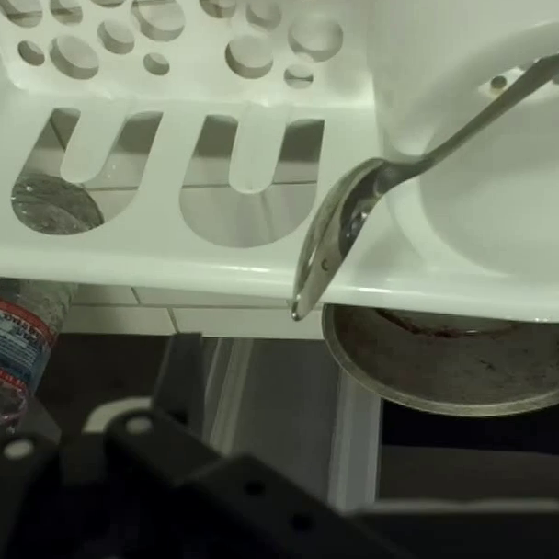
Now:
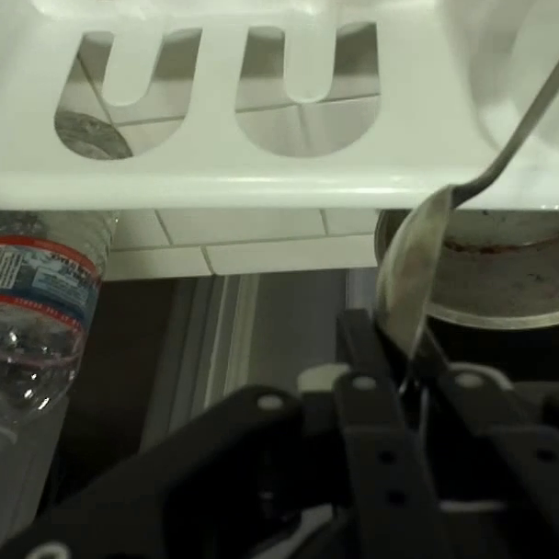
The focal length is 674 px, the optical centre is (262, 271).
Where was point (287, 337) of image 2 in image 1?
[277, 391]
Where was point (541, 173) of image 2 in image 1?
[458, 281]
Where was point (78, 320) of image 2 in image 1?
[23, 380]
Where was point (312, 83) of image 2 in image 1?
[255, 175]
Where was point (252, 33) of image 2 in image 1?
[210, 119]
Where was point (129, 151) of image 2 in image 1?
[98, 213]
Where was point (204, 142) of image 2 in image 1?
[146, 225]
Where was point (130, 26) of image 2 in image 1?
[97, 105]
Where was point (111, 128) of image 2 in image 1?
[82, 191]
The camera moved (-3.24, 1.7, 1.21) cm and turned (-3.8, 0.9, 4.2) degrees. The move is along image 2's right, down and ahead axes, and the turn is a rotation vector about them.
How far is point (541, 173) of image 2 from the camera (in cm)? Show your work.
In image 1: (458, 281)
Lens distortion: small
With the camera's turn undone = (458, 281) rotated by (3.8, -0.9, -4.2) degrees = (446, 222)
Parallax in x = 446 − 541 = -95 px
Pixels from centre = 446 − 262 = 184 px
Depth = (focal length × move right − pixels from centre × move ahead) / parallax = (674 × (-3.24) − 184 × 1.21) / (-95) = (-2183.76 − 222.64) / (-95) = -2406.4 / (-95) = 25.3 cm
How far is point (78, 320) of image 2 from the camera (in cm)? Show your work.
In image 1: (23, 380)
Lens distortion: small
With the camera's turn undone = (23, 380) rotated by (3.8, -0.9, -4.2) degrees = (20, 353)
Parallax in x = 20 − 78 = -58 px
Pixels from centre = 20 − 262 = -242 px
Depth = (focal length × move right − pixels from centre × move ahead) / parallax = (674 × (-3.24) − (-242) × 1.21) / (-58) = (-2183.76 − (-292.82)) / (-58) = -1890.94 / (-58) = 32.6 cm
